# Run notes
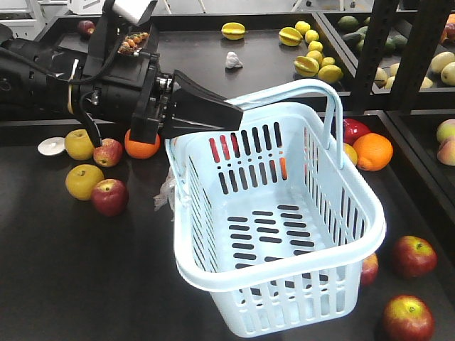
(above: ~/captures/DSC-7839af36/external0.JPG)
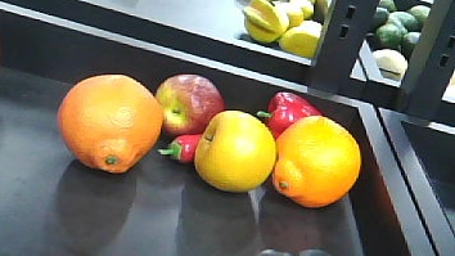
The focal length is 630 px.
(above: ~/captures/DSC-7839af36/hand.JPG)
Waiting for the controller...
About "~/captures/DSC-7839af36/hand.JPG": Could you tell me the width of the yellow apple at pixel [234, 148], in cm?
Approximately 8.1 centimeters.
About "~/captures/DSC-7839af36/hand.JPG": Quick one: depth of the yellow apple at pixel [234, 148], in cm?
Approximately 62.3 centimeters.
